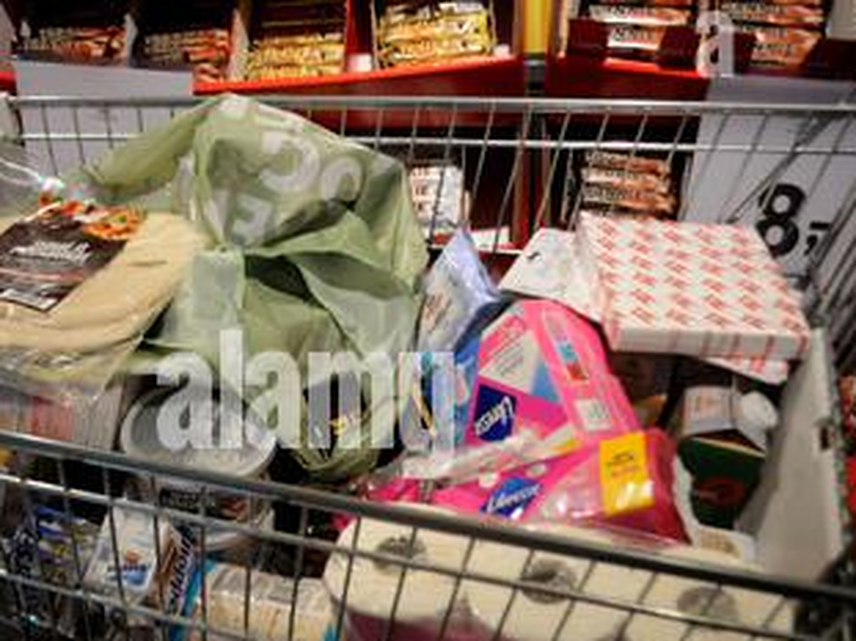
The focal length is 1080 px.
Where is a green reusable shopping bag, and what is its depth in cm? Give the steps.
Pixel: (282, 248)
Edges: (188, 111), (392, 419)
Size in pixels = sqrt((392 - 188)**2 + (419 - 111)**2) = 369 px
True size ~ 33.0 cm
Depth = focal length * true size / size in pixels = 1080 * 33.0 / 369 = 96.6 cm
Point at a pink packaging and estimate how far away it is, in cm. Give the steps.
Pixel: (584, 488)
Edges: (430, 496), (672, 480)
Size in pixels = sqrt((672 - 430)**2 + (496 - 480)**2) = 243 px
True size ~ 17.7 cm
Depth = focal length * true size / size in pixels = 1080 * 17.7 / 243 = 78.7 cm
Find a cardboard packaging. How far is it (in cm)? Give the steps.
Pixel: (689, 290)
Edges: (579, 254), (807, 328)
Size in pixels = sqrt((807 - 579)**2 + (328 - 254)**2) = 240 px
True size ~ 19.9 cm
Depth = focal length * true size / size in pixels = 1080 * 19.9 / 240 = 89.5 cm
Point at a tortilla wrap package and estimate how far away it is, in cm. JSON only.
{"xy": [12, 281], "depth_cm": 86.8}
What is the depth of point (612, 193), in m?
1.204
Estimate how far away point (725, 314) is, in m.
0.870
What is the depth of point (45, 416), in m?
0.846
